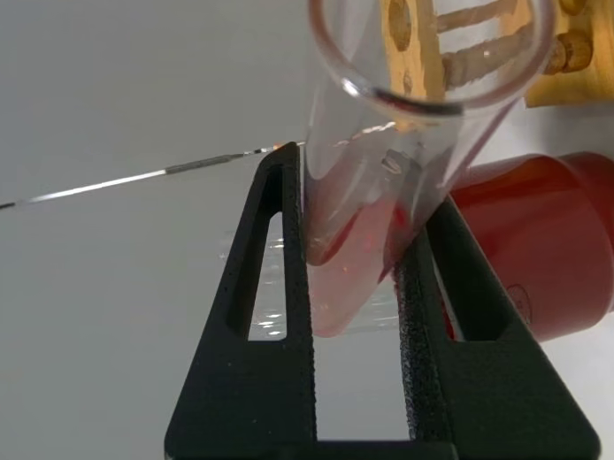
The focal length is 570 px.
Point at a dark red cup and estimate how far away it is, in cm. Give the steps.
Pixel: (557, 214)
Opposite edges: (525, 156), (612, 309)
Size in pixels = √((612 − 525)² + (309 − 156)²) = 176 px
True size ≈ 7.0 cm
Depth = focal length × true size ÷ size in pixels = 570 × 7.0 ÷ 176 = 22.7 cm
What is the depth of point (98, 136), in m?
0.399
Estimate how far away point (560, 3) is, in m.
0.230
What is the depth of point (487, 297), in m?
0.089
